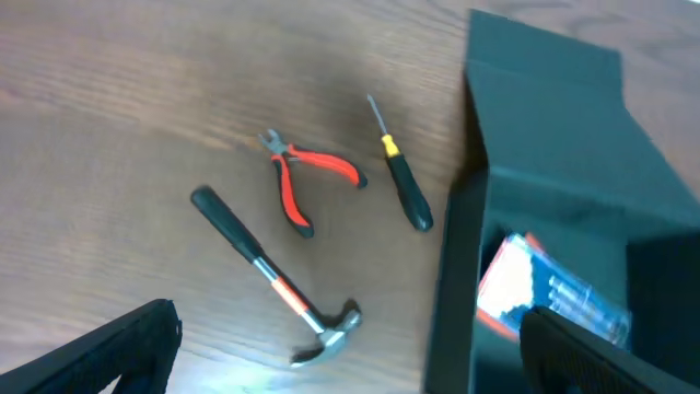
1. Tell me the sideways offset of the screwdriver @ (x=417, y=208) relative to the end effector. I need it in mm. Use signs: + is left.
-59
2. Check whether the hammer @ (x=212, y=207) sits less than 100mm away from the jaw tips. Yes or no?
no
